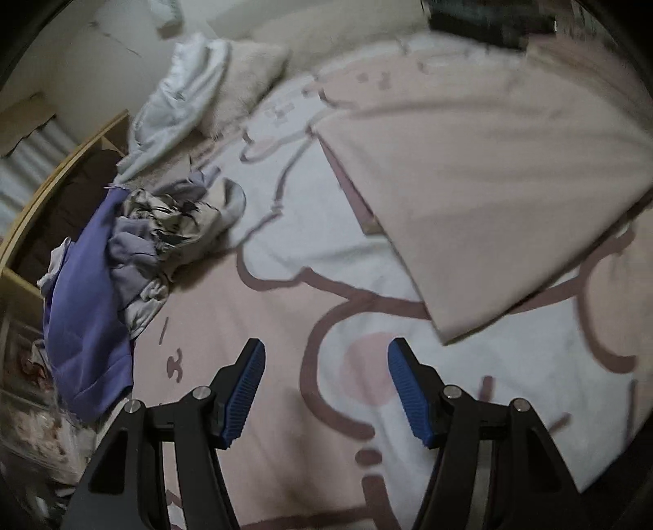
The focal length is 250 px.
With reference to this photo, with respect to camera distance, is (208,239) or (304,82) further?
(304,82)

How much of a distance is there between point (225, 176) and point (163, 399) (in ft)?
1.18

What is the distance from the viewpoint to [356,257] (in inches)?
7.21

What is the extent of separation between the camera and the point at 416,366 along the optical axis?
9.1 cm

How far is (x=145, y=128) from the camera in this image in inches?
19.27

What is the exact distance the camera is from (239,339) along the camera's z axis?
0.594 feet

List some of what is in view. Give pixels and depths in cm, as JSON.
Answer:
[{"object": "cartoon-print bed cover", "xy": [285, 326], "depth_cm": 17.2}, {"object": "folded pale pink garment", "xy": [482, 191], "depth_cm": 16.2}, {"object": "white crumpled cloth", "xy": [179, 97], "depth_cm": 42.8}, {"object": "fluffy beige pillow", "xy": [244, 82], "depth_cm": 47.4}]

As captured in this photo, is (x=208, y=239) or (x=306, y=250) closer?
(x=306, y=250)

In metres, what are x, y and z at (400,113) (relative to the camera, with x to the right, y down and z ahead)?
(0.098, -0.214, 0.262)

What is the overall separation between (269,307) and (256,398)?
0.228ft

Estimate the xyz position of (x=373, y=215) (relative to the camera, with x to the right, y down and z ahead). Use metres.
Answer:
(0.040, -0.053, 0.199)

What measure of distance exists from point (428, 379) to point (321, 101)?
47.7 centimetres

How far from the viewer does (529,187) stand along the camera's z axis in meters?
0.14

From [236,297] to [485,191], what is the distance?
227 mm

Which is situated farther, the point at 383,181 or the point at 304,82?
the point at 304,82

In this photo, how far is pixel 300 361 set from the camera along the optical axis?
152mm

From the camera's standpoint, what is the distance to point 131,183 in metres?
0.48

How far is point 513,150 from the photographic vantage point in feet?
0.54
